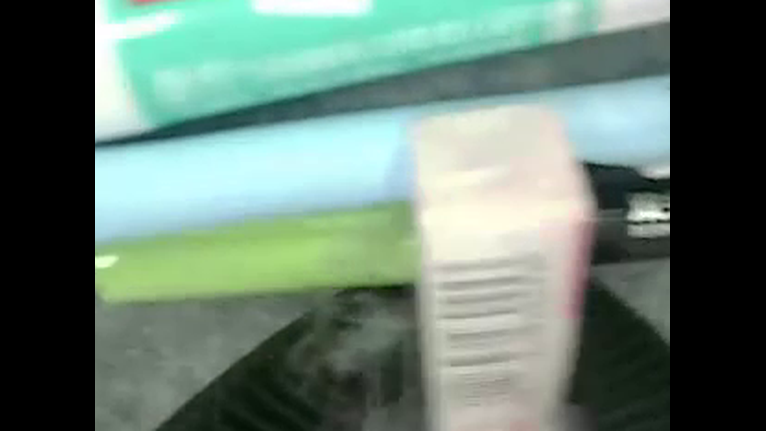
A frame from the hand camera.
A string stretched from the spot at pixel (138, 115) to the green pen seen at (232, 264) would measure 2.2 cm.
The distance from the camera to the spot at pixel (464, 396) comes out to 11.1 cm.
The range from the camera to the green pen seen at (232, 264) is 10.8 cm.
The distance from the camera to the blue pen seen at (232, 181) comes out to 10.4 cm.
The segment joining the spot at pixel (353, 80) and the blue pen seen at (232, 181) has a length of 2.0 cm.
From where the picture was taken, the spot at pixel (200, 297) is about 11.2 cm away.
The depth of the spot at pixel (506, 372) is 10.7 cm.
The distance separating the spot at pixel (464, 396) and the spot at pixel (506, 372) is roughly 0.7 cm.
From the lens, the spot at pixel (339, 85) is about 10.8 cm away.
